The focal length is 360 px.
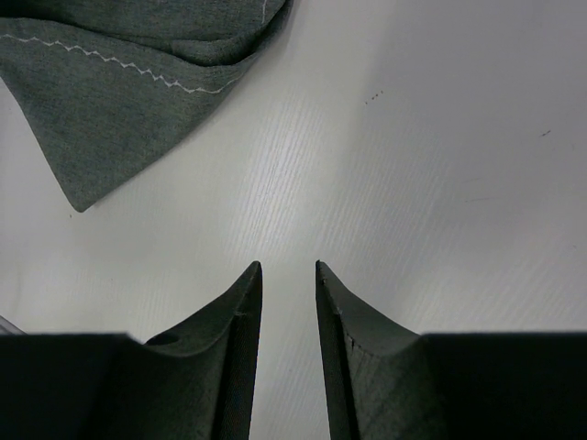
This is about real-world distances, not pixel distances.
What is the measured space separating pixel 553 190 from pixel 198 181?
0.855 ft

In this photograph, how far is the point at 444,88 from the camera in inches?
8.91

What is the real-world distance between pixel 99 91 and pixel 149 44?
7.2 centimetres

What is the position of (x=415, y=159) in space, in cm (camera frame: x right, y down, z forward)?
(8.4, -4.1, 24.3)

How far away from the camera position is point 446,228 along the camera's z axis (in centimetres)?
24.6

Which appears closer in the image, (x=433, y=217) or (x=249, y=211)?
(x=433, y=217)

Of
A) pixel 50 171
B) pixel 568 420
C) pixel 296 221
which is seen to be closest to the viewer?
pixel 568 420

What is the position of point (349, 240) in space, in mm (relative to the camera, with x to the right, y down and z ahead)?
(44, 15, 274)

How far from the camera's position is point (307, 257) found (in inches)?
11.45

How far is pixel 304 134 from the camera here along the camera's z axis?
0.878ft

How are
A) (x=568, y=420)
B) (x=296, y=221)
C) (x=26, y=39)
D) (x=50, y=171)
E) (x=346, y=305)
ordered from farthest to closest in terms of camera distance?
(x=50, y=171) > (x=26, y=39) > (x=296, y=221) > (x=346, y=305) > (x=568, y=420)

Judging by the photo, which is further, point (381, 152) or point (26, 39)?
point (26, 39)

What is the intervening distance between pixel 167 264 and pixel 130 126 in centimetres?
13.3

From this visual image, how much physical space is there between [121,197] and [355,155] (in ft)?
0.773

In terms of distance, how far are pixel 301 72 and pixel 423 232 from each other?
144 millimetres

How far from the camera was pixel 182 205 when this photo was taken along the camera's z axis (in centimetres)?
32.6

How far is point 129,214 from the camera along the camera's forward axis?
1.162 ft

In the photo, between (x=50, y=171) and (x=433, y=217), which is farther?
(x=50, y=171)

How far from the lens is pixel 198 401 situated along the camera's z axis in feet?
0.202

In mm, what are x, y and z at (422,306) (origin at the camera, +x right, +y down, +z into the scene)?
(97, 63, 265)

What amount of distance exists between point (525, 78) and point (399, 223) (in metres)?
0.115

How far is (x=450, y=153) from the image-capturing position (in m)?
0.234

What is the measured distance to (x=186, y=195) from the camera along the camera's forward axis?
32.2 cm
